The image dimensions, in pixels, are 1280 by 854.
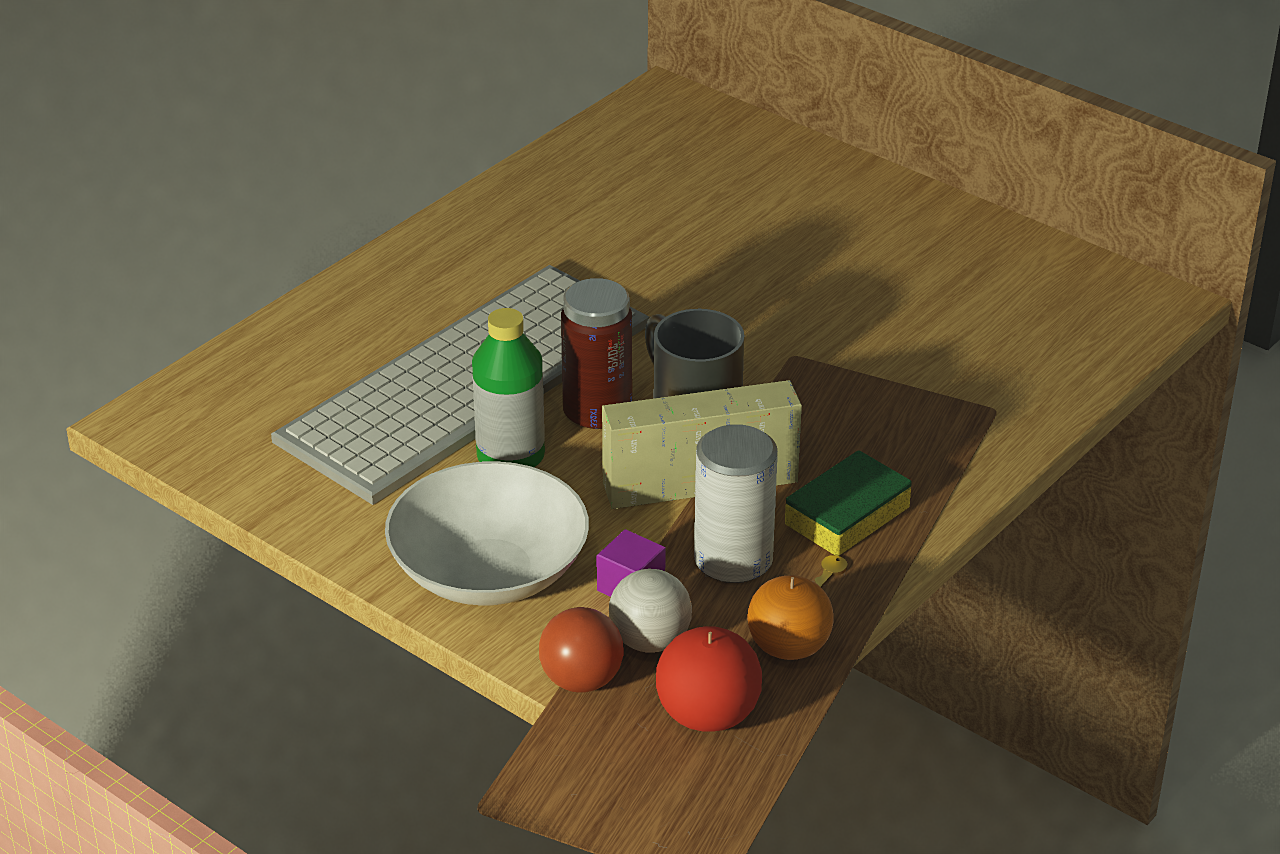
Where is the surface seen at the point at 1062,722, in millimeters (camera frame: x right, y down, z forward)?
(480, 336, 2862)

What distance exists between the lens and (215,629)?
311.0cm

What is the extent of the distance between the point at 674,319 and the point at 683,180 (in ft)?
1.23

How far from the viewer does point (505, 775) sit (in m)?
1.92

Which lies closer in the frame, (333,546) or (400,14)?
(333,546)

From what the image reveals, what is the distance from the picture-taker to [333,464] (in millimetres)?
2193

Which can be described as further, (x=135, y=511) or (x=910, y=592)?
(x=135, y=511)

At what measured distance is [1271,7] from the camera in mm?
4373

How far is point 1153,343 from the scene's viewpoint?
7.745 ft

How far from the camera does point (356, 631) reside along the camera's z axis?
10.196 feet

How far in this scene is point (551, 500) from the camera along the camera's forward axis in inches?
83.72

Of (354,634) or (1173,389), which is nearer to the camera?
(1173,389)

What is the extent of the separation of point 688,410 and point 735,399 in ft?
0.14

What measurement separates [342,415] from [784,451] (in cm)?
39.8

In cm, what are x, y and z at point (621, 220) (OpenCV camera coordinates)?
(-1.9, -20.7, 252.5)

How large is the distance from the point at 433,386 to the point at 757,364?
0.30 metres

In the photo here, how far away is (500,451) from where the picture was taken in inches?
86.28

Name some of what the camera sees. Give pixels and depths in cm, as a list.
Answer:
- mug [695, 352]: 227.5 cm
- bottle [508, 393]: 215.2 cm
